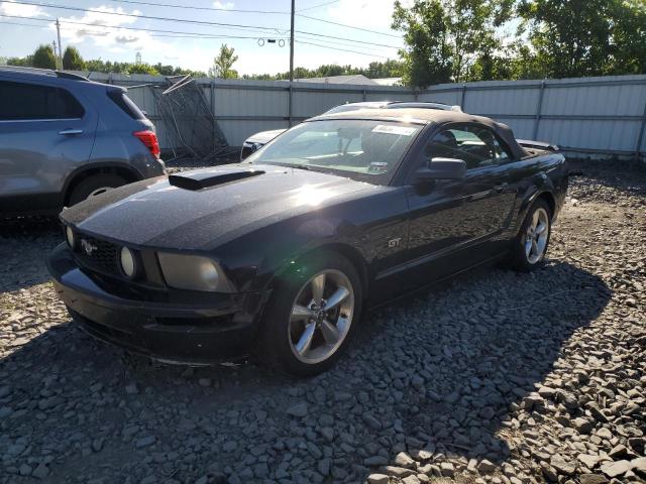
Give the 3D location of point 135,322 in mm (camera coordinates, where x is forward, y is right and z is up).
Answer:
(2438, -911, -391)

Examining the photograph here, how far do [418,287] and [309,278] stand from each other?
1187mm

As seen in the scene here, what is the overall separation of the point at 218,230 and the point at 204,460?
108cm

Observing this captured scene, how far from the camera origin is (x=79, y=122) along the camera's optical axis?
5.14 meters

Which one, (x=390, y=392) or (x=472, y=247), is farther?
(x=472, y=247)

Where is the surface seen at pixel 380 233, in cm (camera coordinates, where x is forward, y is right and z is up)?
(313, 36, 5)

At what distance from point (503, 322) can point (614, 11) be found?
17.4 metres

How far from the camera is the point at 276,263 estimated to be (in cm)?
254

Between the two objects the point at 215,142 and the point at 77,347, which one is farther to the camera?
the point at 215,142

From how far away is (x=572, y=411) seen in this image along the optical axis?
2764 mm

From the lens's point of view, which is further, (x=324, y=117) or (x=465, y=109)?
(x=465, y=109)

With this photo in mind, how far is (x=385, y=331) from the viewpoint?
3543 millimetres

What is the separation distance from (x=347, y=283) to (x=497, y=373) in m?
1.09

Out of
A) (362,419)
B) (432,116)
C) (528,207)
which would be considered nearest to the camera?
(362,419)

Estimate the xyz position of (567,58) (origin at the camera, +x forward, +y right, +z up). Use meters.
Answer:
(18.34, 8.97, 6.71)

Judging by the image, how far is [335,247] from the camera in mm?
2873

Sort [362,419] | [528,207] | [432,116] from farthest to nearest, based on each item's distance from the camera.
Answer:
[528,207]
[432,116]
[362,419]

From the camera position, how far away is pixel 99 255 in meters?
2.75

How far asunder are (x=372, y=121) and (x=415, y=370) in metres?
1.91

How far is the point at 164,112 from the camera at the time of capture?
1379 centimetres

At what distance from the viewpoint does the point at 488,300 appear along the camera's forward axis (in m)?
4.20

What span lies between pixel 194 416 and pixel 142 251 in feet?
2.87

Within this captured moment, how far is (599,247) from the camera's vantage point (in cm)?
592
